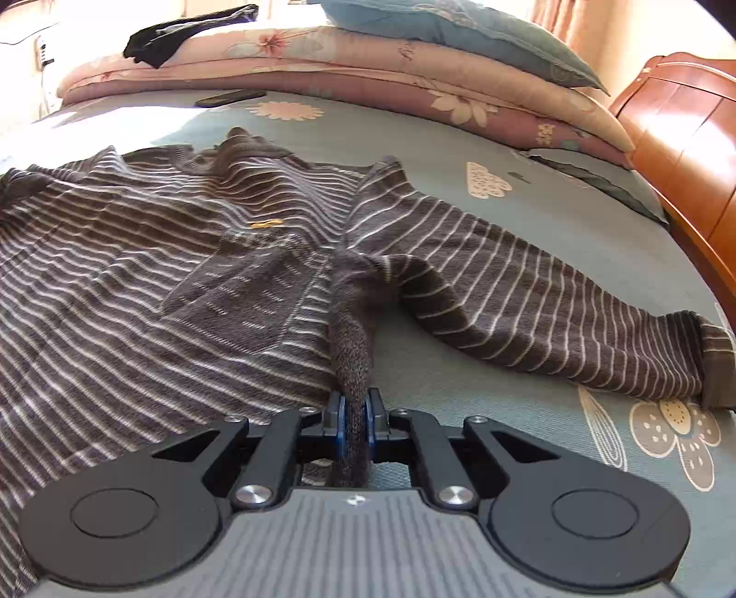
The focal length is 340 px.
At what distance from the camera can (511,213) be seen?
1.220 ft

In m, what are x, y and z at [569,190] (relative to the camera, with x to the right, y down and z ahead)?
(0.397, -0.234, 0.517)

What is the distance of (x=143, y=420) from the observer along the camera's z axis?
14.2 centimetres

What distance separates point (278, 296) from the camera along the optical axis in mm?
214

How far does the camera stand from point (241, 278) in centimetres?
21.3

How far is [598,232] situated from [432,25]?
1.814 feet

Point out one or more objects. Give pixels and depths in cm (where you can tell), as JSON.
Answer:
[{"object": "wooden headboard", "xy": [690, 137]}, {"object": "sweater", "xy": [161, 257], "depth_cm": 23.4}, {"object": "blue pillow", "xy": [460, 32], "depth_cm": 53.0}]

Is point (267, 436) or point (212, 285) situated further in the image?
point (212, 285)

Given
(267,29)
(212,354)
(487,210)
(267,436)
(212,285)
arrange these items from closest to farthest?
(267,436) < (212,354) < (212,285) < (487,210) < (267,29)

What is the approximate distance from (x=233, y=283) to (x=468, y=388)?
0.522 feet

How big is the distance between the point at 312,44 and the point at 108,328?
30.48 inches

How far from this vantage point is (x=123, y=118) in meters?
0.514

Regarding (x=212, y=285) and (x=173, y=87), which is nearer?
(x=212, y=285)

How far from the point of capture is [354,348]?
162 mm

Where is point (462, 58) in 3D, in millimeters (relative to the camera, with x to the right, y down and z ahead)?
(237, -569, 573)

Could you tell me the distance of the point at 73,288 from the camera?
0.193m

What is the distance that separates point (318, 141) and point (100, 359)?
1.339 feet

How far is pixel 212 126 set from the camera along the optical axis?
1.523ft
